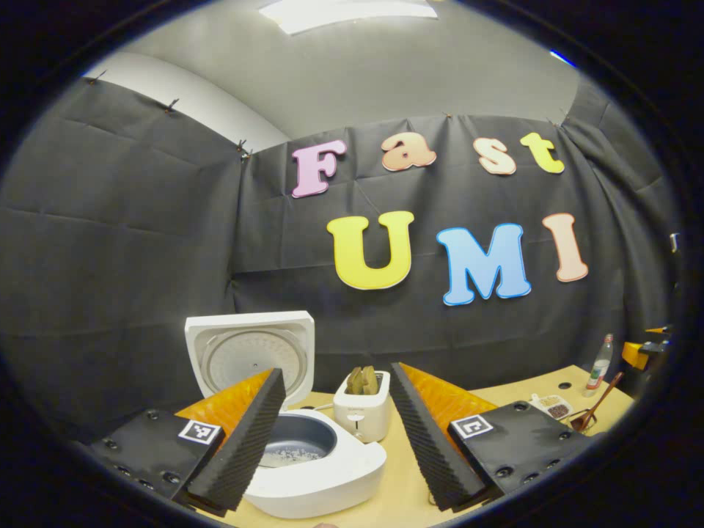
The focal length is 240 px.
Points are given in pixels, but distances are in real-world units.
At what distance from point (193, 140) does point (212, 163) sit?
199 millimetres

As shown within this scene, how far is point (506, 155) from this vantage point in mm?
748

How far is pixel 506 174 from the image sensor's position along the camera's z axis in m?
0.746

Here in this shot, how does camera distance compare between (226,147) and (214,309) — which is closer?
(214,309)

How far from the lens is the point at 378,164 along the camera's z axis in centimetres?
95.0

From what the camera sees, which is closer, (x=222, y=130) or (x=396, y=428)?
(x=396, y=428)

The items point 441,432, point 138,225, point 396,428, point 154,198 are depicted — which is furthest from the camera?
point 154,198

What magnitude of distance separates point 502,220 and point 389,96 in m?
2.110

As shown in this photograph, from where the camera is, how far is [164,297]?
26.80 inches

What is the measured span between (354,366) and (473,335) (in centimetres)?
46.5

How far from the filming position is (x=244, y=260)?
3.393ft

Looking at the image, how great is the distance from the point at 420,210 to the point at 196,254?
96.4cm

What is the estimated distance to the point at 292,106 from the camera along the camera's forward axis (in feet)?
7.168

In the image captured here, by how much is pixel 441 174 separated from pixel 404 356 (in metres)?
0.818

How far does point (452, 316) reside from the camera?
29.80 inches

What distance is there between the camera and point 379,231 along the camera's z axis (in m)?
0.897

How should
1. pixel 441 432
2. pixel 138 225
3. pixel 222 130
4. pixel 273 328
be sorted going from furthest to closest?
pixel 222 130
pixel 138 225
pixel 273 328
pixel 441 432

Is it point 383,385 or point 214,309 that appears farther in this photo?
point 214,309

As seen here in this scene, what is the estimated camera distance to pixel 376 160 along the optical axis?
958 millimetres

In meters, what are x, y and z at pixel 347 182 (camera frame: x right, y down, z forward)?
(-0.015, -0.411, 0.977)

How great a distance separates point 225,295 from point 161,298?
1.103 feet

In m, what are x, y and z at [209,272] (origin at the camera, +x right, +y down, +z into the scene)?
(-0.641, 0.041, 0.914)

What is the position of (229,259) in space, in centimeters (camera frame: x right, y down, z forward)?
(-60.0, -2.5, 104.1)
